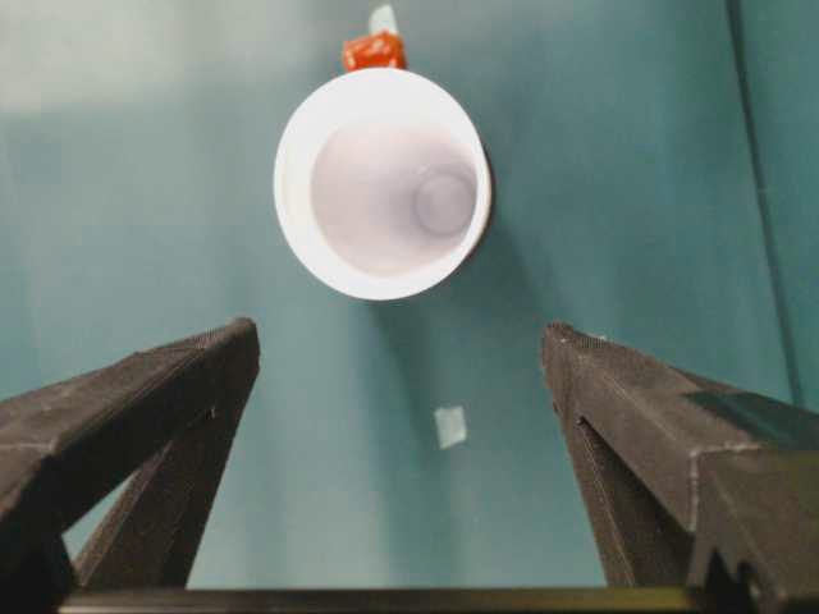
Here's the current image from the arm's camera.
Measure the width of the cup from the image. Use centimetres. 7.2 cm.
